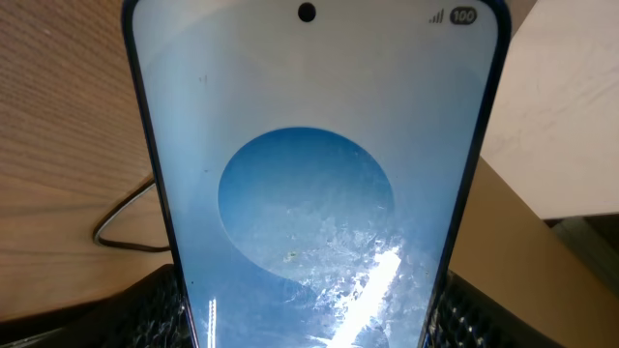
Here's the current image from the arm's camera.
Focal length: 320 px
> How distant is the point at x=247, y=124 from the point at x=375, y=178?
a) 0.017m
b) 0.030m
b
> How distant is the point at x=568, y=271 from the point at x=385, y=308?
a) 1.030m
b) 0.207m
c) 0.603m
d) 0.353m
a
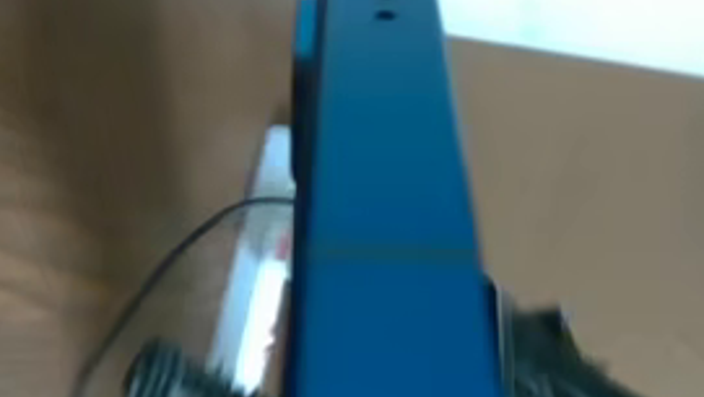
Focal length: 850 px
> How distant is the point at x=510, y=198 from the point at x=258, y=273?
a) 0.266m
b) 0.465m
b
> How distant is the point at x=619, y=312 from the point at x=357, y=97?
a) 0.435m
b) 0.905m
b
